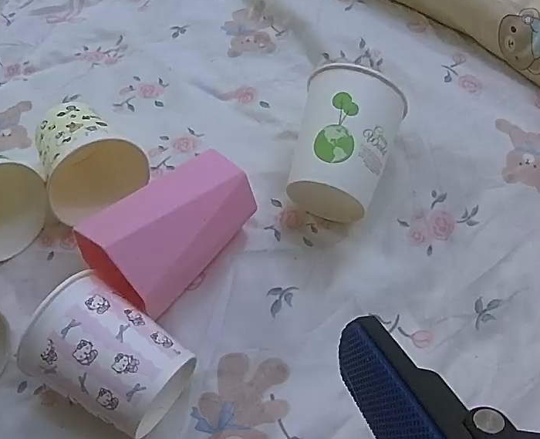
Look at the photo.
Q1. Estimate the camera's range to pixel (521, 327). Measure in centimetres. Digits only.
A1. 25.0

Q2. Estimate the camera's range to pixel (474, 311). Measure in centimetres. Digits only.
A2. 26.3

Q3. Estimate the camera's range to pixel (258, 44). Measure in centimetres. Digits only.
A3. 41.2

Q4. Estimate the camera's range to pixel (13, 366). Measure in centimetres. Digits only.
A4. 25.3

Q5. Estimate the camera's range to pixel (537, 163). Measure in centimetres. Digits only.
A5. 31.0

